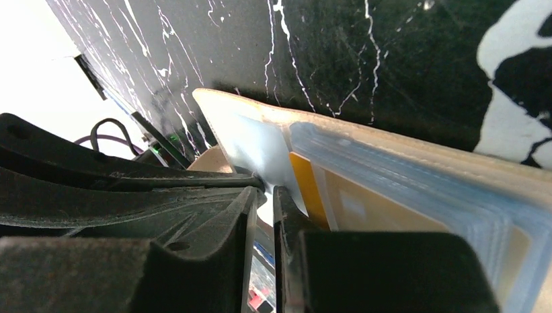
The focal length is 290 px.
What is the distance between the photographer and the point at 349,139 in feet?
0.27

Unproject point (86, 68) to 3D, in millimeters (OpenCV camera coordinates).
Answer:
(-360, -166, 552)

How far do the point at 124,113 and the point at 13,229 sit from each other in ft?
1.66

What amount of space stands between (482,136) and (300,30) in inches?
1.99

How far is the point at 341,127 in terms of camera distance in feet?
0.28

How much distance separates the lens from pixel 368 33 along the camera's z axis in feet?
0.21

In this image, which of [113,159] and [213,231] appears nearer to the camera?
[213,231]

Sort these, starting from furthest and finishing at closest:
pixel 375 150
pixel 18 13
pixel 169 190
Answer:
pixel 18 13, pixel 169 190, pixel 375 150

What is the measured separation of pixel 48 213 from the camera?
4.10 inches

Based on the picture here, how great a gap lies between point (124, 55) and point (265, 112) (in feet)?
0.66

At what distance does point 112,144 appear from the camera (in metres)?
0.49

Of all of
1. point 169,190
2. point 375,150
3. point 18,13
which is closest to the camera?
point 375,150

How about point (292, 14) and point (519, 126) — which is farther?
point (292, 14)

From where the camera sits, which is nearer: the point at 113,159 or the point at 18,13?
the point at 113,159

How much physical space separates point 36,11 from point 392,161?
60.3cm

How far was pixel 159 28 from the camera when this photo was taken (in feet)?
0.51

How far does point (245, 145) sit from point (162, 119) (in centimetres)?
18.1

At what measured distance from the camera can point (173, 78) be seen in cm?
18.6

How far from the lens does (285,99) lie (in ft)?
0.34

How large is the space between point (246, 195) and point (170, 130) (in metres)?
0.20

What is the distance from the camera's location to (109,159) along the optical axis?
0.461ft

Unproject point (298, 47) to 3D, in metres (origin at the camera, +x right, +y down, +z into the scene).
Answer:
(0.006, -0.031, 0.083)

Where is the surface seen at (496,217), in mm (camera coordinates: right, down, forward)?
(44, 12, 57)
